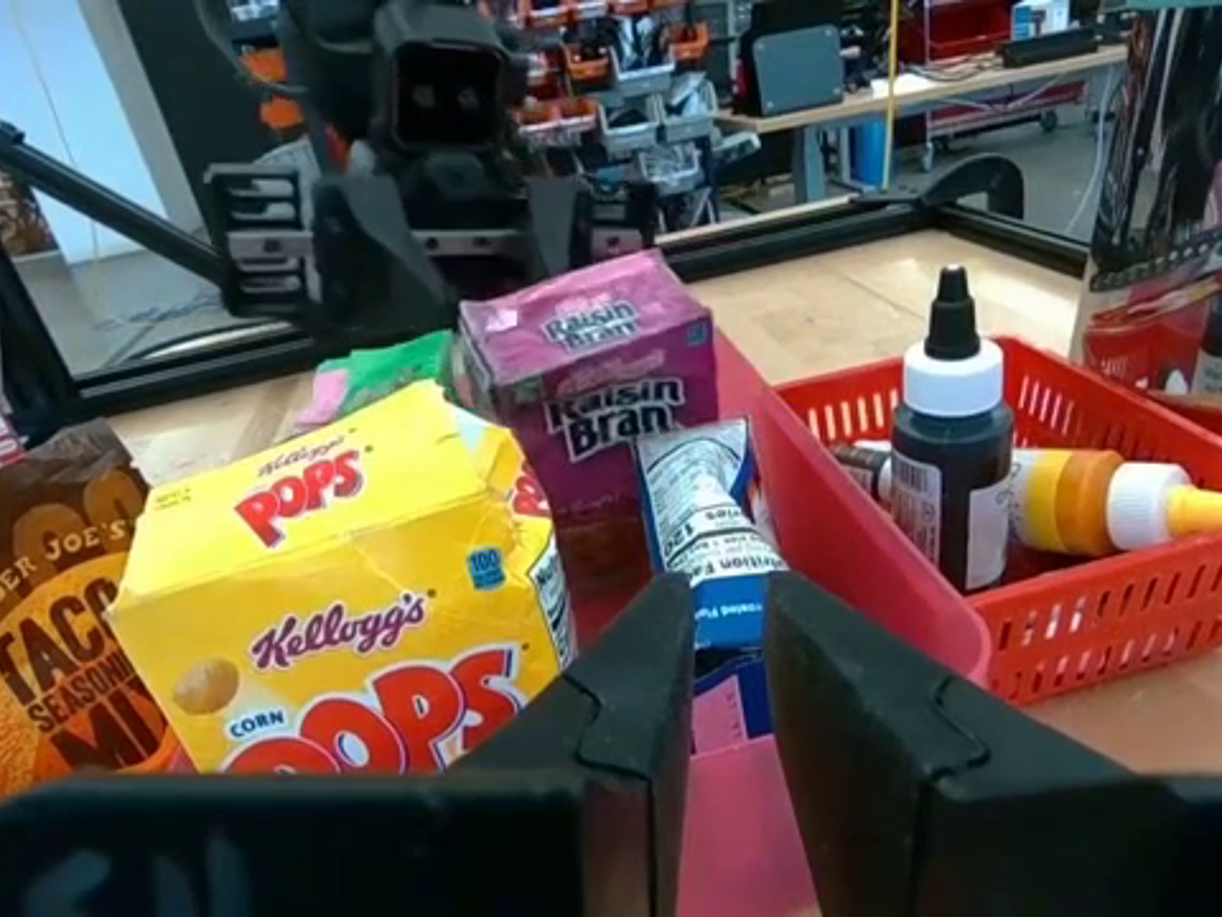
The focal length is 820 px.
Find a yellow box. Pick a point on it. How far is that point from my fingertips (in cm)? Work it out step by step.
Where the fingertips would meet: at (720, 601), depth ≈ 10.9 cm
Yellow box: at (342, 612), depth ≈ 13.5 cm
Ahead = object depth − fingertip depth = 13.5 − 10.9 = 2.6 cm
Right of the fingertips ≈ -6.0 cm
Down from the fingertips ≈ 0.6 cm
Distance = √(ahead² + right² + down²) = √(2.6² + (-6.0)² + 0.6²) = 6.6 cm
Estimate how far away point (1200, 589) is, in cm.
22.5
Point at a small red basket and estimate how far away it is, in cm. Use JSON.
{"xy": [1101, 620], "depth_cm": 22.3}
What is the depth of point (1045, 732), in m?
0.064
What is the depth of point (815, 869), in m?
0.085
